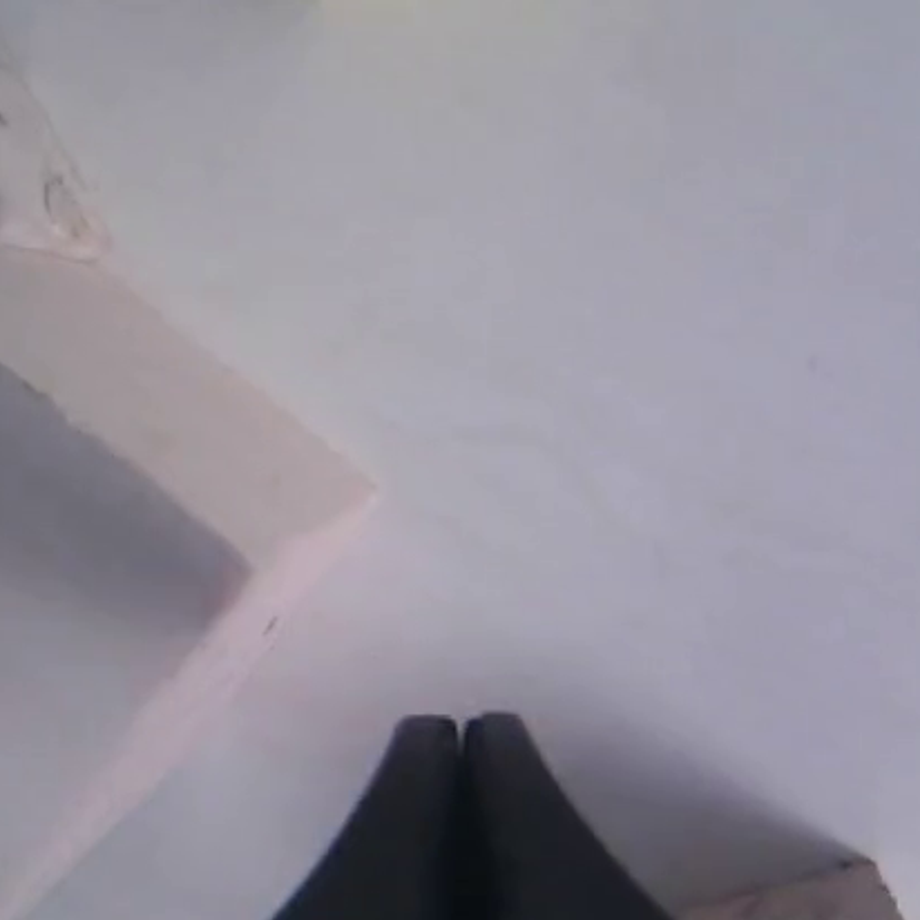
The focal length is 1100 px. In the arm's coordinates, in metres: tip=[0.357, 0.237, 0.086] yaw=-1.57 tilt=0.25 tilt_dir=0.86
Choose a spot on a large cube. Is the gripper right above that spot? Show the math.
Large cube: at (32, 530)
Going straight down, the gripper lands at: (545, 564)
Error right in the image: about -0.064 m
Error up in the image: about 0.020 m
Image right, in the arm's axes = (cos(yaw), sin(yaw)) = (cos(-1.57), sin(-1.57)) = (0.001, -1.000)
Image up, in the arm's axes = (-sin(yaw), cos(yaw)) = (1.000, 0.001)
Move = error right * image right + error up * image up = -0.064 * (0.001, -1.000) + 0.020 * (1.000, 0.001) = (0.020, 0.064) m
Target = tip + move = (0.357, 0.237) + (0.020, 0.064) = (0.377, 0.301) m
Length of the move = sqrt(0.020^2 + 0.064^2) = 0.067 m
Lined up (within 0.02 m)? 0.067 >= 0.02, so no
